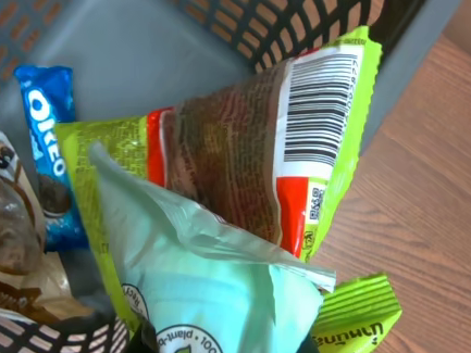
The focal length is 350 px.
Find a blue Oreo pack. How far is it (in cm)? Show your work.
Pixel: (46, 82)
Opposite edges: (42, 68), (60, 250)
Span in pixels = √((60 - 42)² + (250 - 68)²) = 183 px
Physical span ≈ 18.7 cm
Distance = focal length · physical span / span in pixels = 350 · 18.7 / 183 = 35.8 cm
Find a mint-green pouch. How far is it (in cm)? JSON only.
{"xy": [222, 291], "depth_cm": 6.5}
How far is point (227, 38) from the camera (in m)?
0.385
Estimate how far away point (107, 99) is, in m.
0.392
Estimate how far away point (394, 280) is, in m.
0.463
